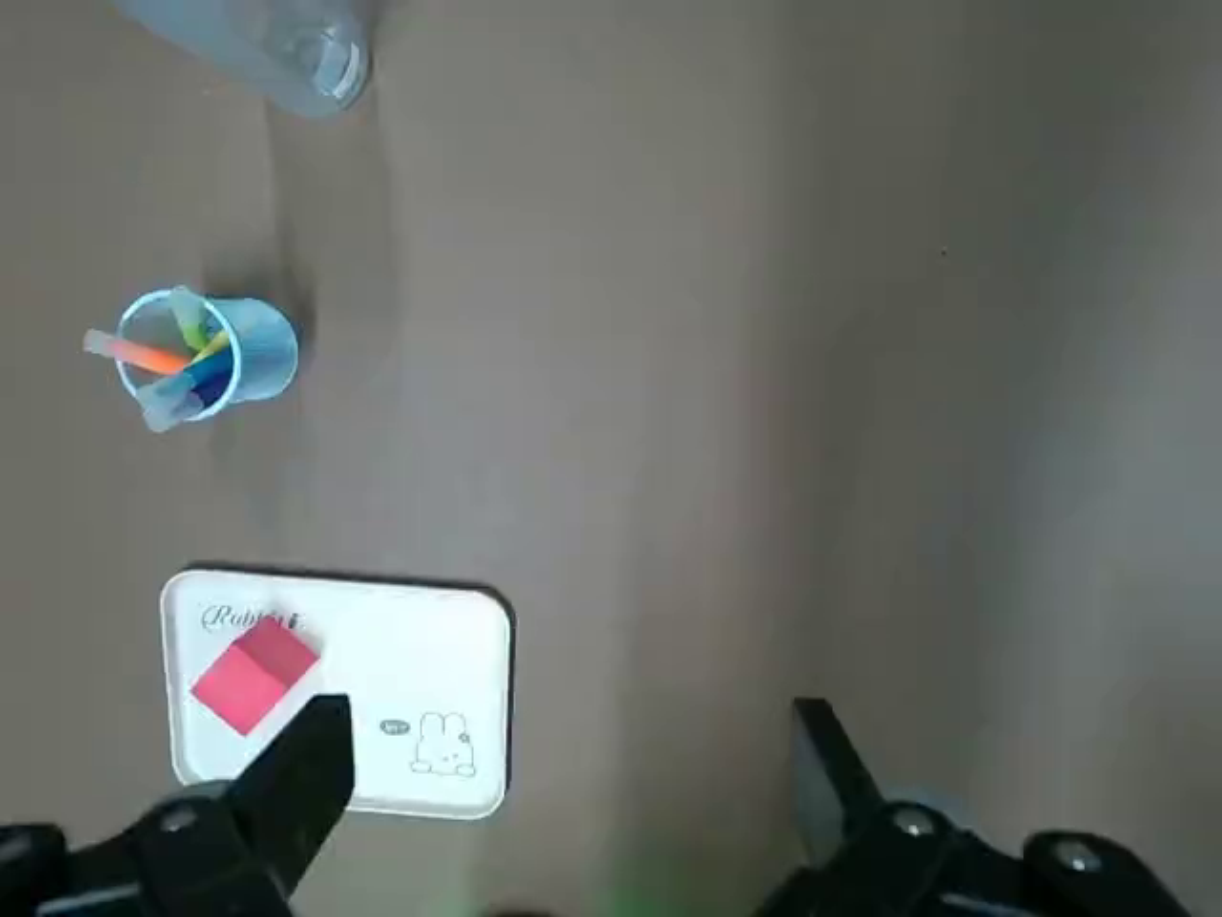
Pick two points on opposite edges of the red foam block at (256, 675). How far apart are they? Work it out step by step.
Actual size ≈ 5.8 cm
Endpoints: (228, 649), (281, 698)
Size in pixels = √((281 - 228)² + (698 - 649)²) = 72 px
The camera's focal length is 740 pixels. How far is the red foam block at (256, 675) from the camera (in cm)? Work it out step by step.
Distance = focal length · actual size / size in pixels = 740 · 5.8 / 72 = 59.6 cm
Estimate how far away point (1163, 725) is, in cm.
63.8
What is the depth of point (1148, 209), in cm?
55.7
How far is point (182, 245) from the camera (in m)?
0.585
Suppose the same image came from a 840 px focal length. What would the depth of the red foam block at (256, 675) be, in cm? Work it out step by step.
Distance = focal length · actual size / size in pixels = 840 · 5.8 / 72 = 67.7 cm
